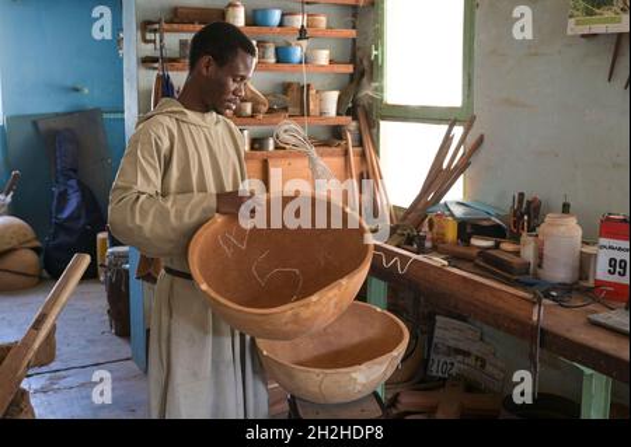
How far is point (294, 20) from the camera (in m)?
3.35
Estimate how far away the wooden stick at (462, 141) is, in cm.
283.4
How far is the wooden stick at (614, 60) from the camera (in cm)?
206.1
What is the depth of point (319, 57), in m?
3.43
